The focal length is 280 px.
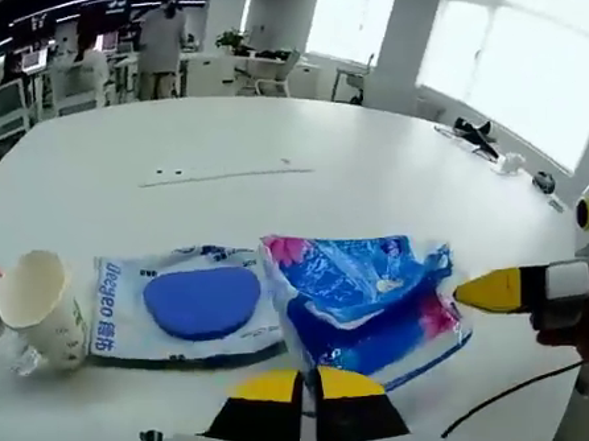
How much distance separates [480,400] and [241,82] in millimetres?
3401

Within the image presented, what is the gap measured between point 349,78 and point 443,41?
111.2 cm

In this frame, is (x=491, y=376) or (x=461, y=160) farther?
(x=461, y=160)

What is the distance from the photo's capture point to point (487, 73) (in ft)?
5.691

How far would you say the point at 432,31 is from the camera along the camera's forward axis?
2062mm

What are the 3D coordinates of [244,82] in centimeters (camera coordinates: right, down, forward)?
(-59.4, -163.8, 297.9)

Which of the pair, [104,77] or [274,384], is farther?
[104,77]

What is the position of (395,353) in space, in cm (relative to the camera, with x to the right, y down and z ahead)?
(5.7, 7.5, 13.8)

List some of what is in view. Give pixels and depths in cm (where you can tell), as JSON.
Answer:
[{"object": "paper cup", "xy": [41, 308]}, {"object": "white table", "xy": [274, 130], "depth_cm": 65.8}, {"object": "blue-and-pink plastic bag", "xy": [365, 300]}, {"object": "black cable", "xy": [515, 388]}]

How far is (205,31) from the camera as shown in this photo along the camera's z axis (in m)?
4.268

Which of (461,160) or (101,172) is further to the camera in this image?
(461,160)

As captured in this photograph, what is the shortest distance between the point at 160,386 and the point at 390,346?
171 mm

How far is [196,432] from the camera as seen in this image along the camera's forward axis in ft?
0.478

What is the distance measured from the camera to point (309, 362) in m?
0.117

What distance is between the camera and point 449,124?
219.8 centimetres

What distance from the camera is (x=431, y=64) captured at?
225.9cm

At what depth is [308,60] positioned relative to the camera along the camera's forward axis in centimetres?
386.4

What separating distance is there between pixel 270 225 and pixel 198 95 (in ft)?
9.762
